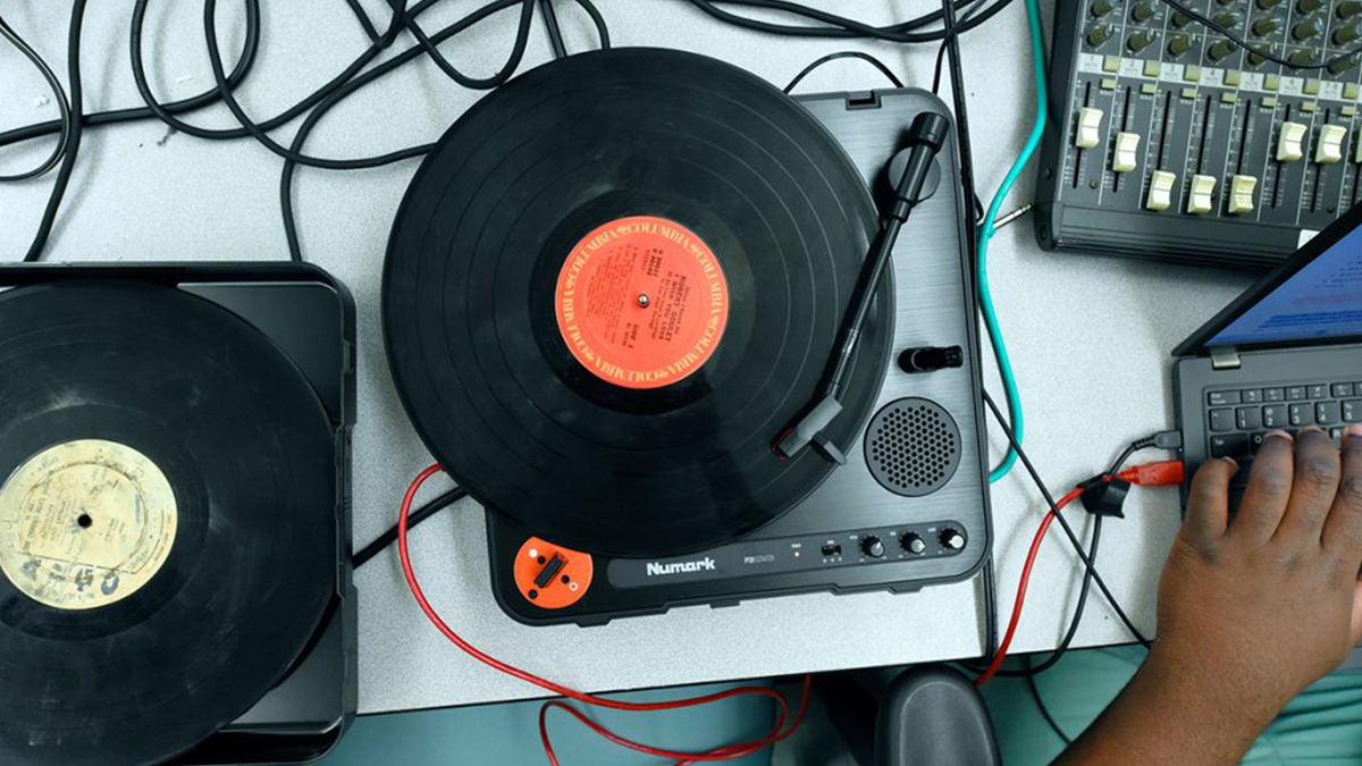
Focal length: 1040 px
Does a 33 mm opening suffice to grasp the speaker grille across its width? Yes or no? no
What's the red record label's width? 100 mm
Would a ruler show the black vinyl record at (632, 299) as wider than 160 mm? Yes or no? yes
